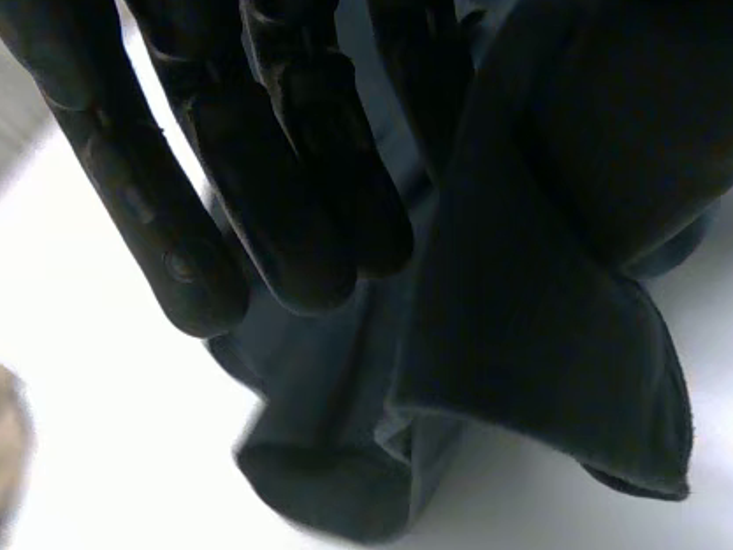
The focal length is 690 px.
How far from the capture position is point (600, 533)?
0.675ft

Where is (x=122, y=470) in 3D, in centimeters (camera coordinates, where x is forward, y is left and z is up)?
(32.4, 11.6, -9.3)

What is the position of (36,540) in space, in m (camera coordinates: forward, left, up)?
(0.331, 0.161, -0.129)

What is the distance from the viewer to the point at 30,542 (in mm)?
332

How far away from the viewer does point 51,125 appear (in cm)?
73.5

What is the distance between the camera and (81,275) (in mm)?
469

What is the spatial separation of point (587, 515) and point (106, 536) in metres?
0.212

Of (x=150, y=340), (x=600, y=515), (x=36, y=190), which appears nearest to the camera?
(x=600, y=515)

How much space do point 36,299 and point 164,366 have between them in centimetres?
19.0

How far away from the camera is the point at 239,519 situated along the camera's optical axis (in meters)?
0.274

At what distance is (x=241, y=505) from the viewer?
278mm

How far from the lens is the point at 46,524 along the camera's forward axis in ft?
1.094

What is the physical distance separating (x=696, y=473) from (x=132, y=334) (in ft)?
0.974

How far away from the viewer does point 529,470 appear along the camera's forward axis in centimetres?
22.7

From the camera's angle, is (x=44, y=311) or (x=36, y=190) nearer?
(x=44, y=311)

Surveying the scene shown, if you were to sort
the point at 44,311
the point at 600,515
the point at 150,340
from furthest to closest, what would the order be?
the point at 44,311
the point at 150,340
the point at 600,515

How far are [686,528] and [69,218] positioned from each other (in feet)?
1.596

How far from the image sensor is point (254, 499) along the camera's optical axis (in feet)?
0.909

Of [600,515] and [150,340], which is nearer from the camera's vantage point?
[600,515]

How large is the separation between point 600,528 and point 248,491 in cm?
14.2

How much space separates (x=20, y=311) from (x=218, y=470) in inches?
10.92

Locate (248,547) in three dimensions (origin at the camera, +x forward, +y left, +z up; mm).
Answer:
(264, 46, -106)
